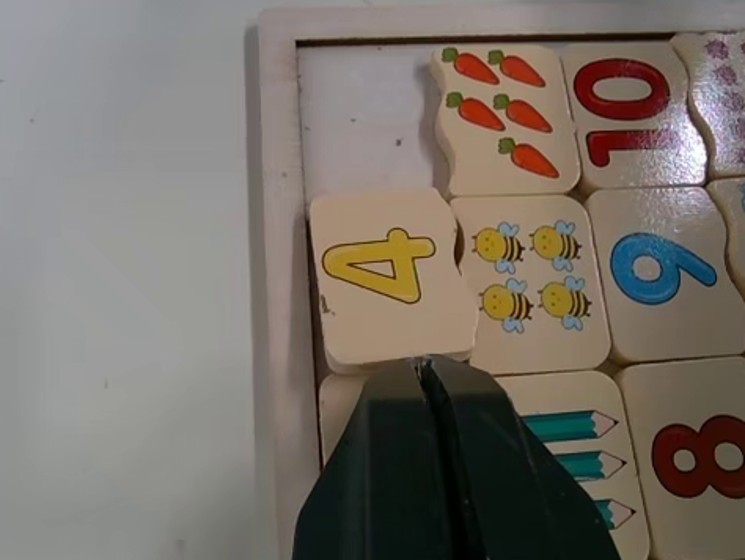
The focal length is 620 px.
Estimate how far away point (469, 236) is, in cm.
12.0
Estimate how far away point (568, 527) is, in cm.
6.3
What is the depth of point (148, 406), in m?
0.11
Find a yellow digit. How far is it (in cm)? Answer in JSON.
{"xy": [400, 250], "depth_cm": 11.8}
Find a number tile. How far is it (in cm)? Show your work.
Pixel: (717, 494)
Opposite edges: (690, 361), (730, 558)
Span in the image = sqrt((730 - 690)**2 + (558 - 361)**2) = 201 px
Physical span ~ 3.5 cm
Distance = focal length * physical span / span in the image = 620 * 3.5 / 201 = 10.8 cm
